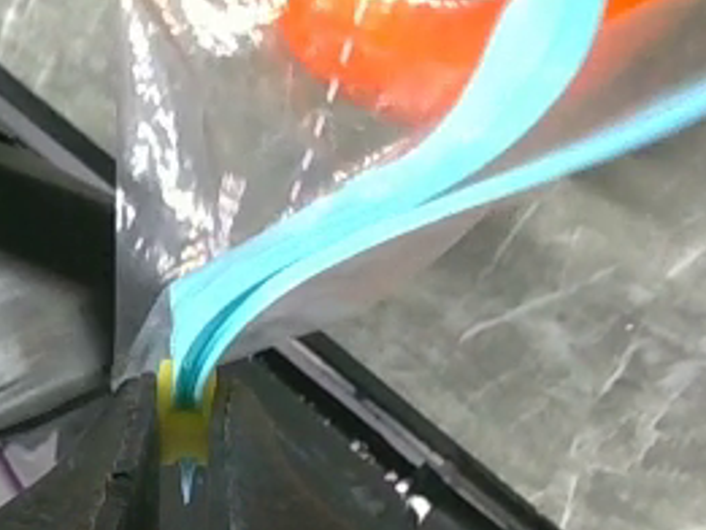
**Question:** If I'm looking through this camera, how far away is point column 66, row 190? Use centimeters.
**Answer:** Around 20.4 centimeters.

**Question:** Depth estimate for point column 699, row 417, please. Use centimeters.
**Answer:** It's 26.2 centimeters away.

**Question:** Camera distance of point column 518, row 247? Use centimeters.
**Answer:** Around 28.3 centimeters.

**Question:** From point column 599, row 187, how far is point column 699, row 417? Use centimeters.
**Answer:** My estimate is 5.9 centimeters.

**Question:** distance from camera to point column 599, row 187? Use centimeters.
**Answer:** The camera is 26.4 centimeters from point column 599, row 187.

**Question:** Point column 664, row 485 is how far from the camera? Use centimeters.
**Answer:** Looks like 27.3 centimeters.

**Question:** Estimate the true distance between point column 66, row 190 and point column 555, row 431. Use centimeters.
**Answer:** Close to 15.1 centimeters.

